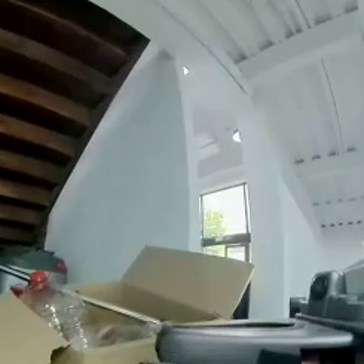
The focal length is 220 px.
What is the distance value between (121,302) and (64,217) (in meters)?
1.295

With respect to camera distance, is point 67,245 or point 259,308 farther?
point 67,245

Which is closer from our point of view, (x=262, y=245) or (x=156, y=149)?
(x=156, y=149)

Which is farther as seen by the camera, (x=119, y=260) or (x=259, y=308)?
(x=259, y=308)

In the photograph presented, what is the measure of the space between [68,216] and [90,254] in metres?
0.569

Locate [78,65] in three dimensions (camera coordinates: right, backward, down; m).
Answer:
(-0.612, -1.427, -0.823)

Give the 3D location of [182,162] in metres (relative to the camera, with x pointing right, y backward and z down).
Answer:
(0.001, -1.239, -0.098)

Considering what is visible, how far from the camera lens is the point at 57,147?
1589 millimetres

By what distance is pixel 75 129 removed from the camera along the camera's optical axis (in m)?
1.676

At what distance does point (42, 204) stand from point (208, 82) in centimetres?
168.6

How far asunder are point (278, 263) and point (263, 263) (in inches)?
4.02

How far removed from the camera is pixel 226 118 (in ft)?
7.192

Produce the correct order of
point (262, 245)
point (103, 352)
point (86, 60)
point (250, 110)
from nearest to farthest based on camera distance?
point (103, 352), point (86, 60), point (262, 245), point (250, 110)

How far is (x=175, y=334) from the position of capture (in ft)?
0.373

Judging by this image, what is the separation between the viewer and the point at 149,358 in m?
0.406

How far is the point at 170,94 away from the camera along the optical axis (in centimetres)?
147.3

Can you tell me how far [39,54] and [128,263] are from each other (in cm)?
140.9

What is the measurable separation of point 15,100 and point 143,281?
137.3 cm

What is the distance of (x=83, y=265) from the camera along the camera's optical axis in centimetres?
147.9

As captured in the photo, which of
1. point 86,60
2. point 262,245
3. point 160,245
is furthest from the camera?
point 262,245

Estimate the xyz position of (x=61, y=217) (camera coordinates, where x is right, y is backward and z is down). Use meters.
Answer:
(-1.132, -1.950, 0.302)

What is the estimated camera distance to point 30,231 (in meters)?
1.950

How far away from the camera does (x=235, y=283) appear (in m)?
0.804
